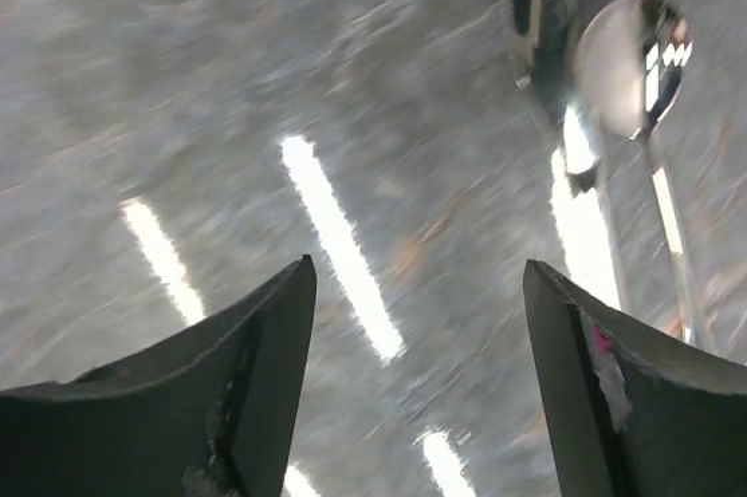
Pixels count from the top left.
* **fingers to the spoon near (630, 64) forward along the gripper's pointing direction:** 68 millimetres
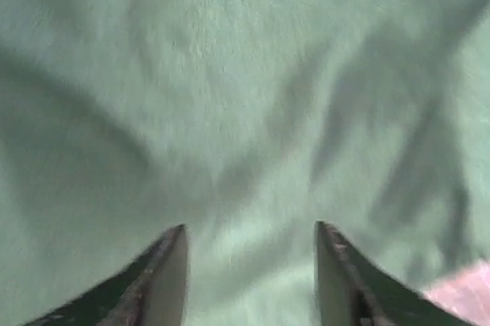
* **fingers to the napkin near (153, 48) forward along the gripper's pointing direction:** 42 millimetres
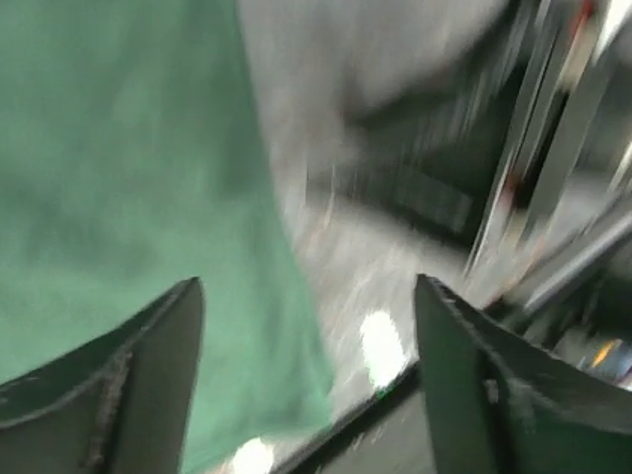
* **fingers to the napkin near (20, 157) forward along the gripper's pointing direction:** 81 millimetres
